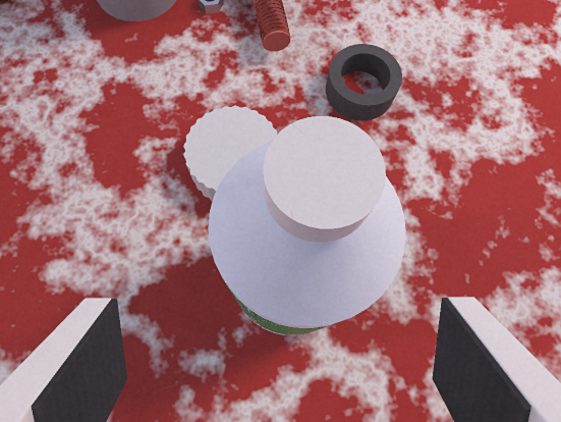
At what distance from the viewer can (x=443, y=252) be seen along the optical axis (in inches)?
9.98

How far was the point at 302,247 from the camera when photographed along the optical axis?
0.379 ft

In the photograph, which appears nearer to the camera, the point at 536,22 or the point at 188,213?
the point at 188,213

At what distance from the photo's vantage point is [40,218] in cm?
25.2

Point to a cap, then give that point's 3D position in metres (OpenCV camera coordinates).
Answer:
[223, 144], at (-0.034, -0.039, 0.245)

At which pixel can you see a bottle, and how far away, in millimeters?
(311, 205), 99 millimeters

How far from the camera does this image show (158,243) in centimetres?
25.0

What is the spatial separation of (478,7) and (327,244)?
0.29 metres

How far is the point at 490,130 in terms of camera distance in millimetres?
280

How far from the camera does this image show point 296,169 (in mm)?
102

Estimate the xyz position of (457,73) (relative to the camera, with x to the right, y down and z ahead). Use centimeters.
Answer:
(12.5, -9.7, 29.4)

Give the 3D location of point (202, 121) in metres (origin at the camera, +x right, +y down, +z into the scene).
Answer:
(-0.047, -0.054, 0.249)

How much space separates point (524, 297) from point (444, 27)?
0.20m

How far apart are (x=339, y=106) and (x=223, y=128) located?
0.08 m

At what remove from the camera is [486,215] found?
26.2 cm

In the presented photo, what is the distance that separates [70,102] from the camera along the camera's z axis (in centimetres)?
27.8

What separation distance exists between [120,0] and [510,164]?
281 mm
